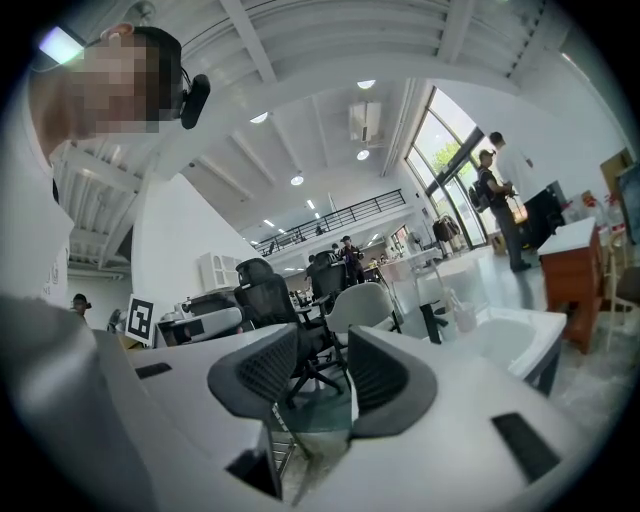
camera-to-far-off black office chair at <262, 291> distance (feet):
3.0
